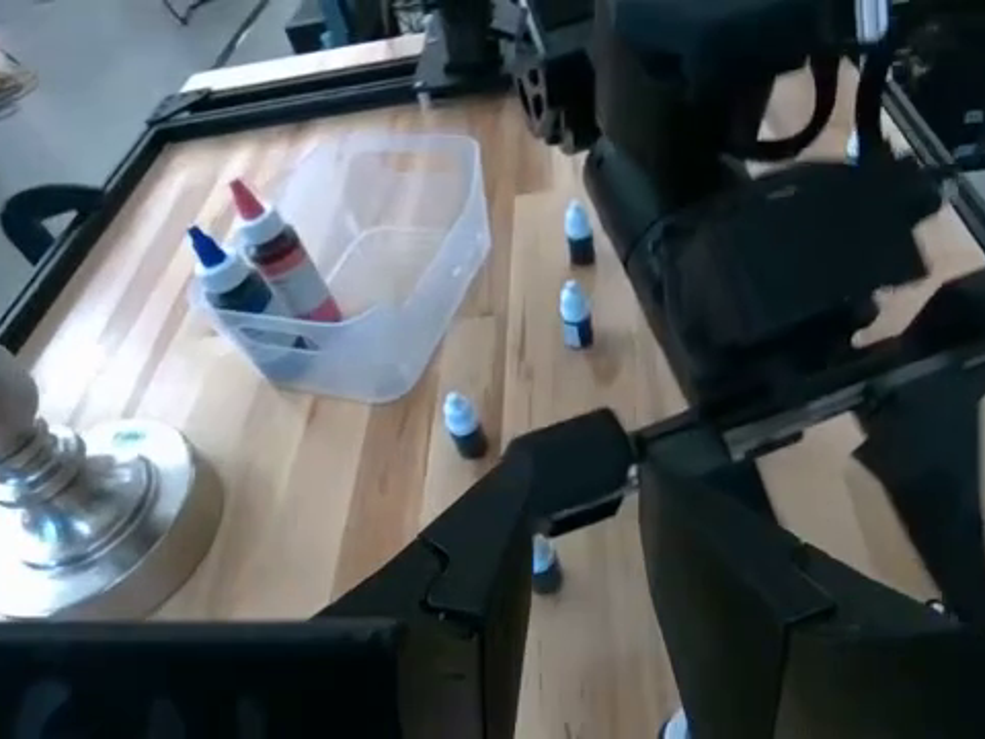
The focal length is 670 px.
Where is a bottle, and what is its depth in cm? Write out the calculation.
Position in the image: (575, 306)
Opposite edges: (571, 279), (579, 347)
Size in the image = √((579 − 571)² + (347 − 279)²) = 68 px
Physical size ≈ 4.6 cm
Depth = focal length × physical size ÷ size in the image = 670 × 4.6 ÷ 68 = 45.3 cm
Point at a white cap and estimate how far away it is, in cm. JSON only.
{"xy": [460, 413], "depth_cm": 37.4}
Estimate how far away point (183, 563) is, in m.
0.37
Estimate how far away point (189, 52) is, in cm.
349.4
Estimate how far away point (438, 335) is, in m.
0.47
